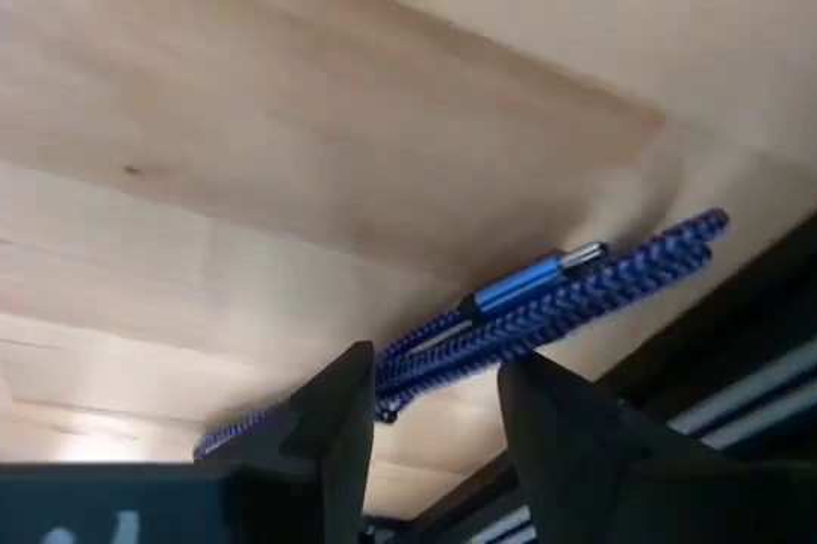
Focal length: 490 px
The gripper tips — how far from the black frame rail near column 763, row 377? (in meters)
0.062 meters.
